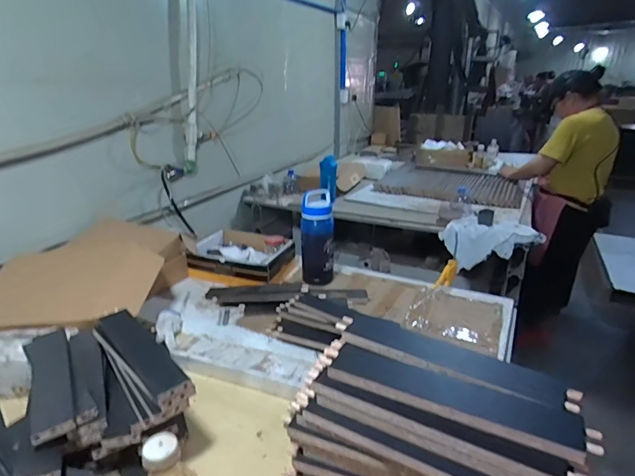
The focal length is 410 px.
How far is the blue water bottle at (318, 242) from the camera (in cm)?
129.0
